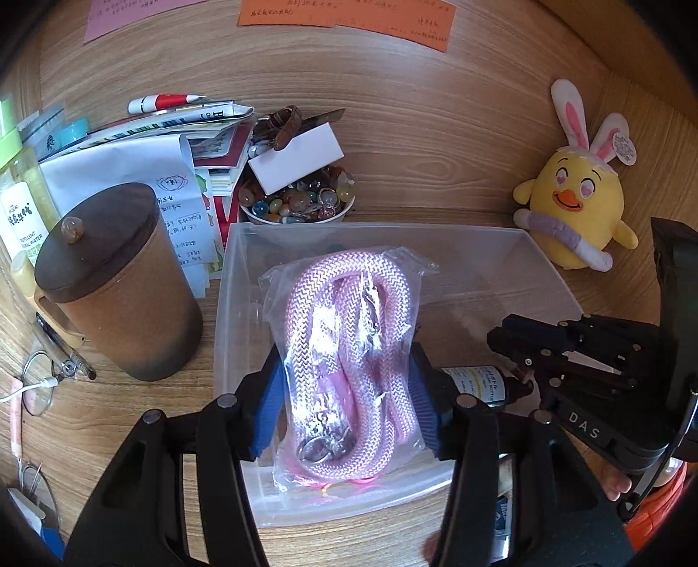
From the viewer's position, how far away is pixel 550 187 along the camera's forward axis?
0.280 m

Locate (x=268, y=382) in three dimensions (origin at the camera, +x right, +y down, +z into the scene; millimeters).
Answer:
(-28, 35, 86)

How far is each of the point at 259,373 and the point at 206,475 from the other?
0.048 metres

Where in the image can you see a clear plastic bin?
(501, 244)

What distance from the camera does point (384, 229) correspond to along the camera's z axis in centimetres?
18.3

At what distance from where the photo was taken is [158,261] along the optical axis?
11.6 cm

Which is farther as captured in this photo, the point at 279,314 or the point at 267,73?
the point at 267,73

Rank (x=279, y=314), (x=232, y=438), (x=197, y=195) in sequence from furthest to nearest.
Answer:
(x=197, y=195), (x=279, y=314), (x=232, y=438)

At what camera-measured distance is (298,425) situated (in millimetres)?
106

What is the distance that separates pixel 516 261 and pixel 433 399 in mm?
216

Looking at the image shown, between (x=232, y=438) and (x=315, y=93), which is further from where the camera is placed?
(x=315, y=93)

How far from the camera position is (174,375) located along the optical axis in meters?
0.160

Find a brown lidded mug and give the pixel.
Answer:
(117,279)

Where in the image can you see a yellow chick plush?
[576,209]

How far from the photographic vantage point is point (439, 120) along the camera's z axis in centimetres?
25.9

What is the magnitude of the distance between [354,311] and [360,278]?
0.014 m

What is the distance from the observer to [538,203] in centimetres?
30.2

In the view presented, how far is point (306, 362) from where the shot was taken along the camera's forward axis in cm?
10.4

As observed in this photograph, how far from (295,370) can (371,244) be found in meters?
0.115

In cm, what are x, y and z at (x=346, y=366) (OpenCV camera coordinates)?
(-0.1, 3.5, 10.9)
